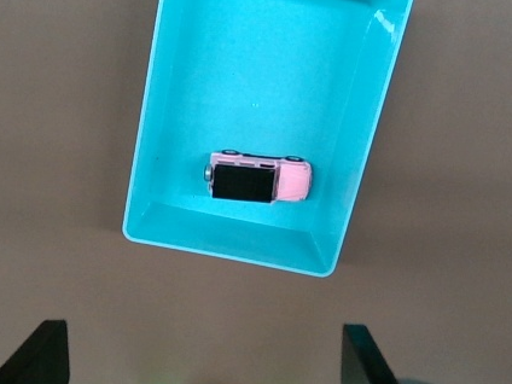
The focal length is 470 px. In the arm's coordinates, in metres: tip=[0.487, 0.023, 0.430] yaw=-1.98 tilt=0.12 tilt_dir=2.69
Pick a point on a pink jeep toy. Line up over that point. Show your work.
Pink jeep toy: pixel (261, 179)
Spot straight below the gripper: (229, 131)
Gap right in the picture ≈ 0.038 m
Gap up in the picture ≈ -0.047 m
Picture right, in the arm's axes = (cos(yaw), sin(yaw)) = (cos(-1.98), sin(-1.98)) = (-0.398, -0.917)
Picture up, in the arm's axes = (-sin(yaw), cos(yaw)) = (0.917, -0.398)
Move = gap right * picture right + gap up * picture up = 0.038 * (-0.398, -0.917) + (-0.047) * (0.917, -0.398) = (-0.058, -0.016) m
Goal = tip + move = (0.487, 0.023) + (-0.058, -0.016) = (0.429, 0.007) m
Length of the move = sqrt((-0.058)^2 + (-0.016)^2) = 0.060 m
Lined up before moving (within 0.02 m)? 0.060 >= 0.02, so no
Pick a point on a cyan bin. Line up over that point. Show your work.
Cyan bin: pixel (160, 103)
Spot straight below the gripper: (229, 131)
Gap right in the picture ≈ -0.078 m
Gap up in the picture ≈ 0.041 m
Picture right, in the arm's axes = (cos(yaw), sin(yaw)) = (cos(-1.98), sin(-1.98)) = (-0.398, -0.917)
Picture up, in the arm's axes = (-sin(yaw), cos(yaw)) = (0.917, -0.398)
Move = gap right * picture right + gap up * picture up = -0.078 * (-0.398, -0.917) + 0.041 * (0.917, -0.398) = (0.069, 0.055) m
Goal = tip + move = (0.487, 0.023) + (0.069, 0.055) = (0.556, 0.078) m
Length of the move = sqrt(0.069^2 + 0.055^2) = 0.088 m
Lined up before moving (within 0.02 m)? 0.088 >= 0.02, so no
